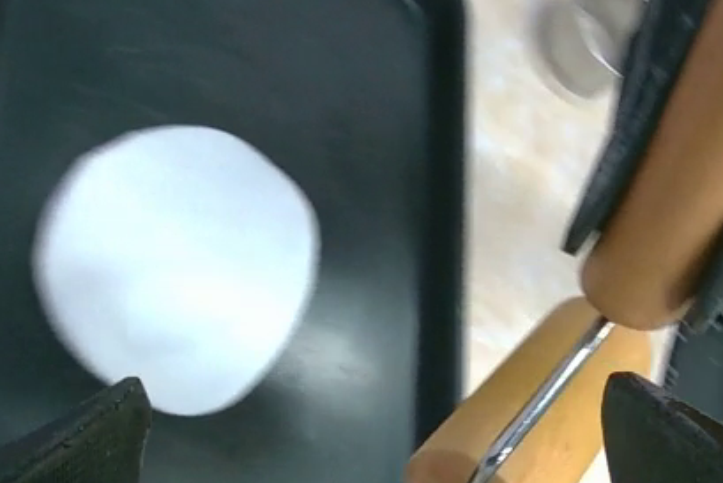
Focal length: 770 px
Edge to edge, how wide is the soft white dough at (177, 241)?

Somewhere near 11.9 cm.

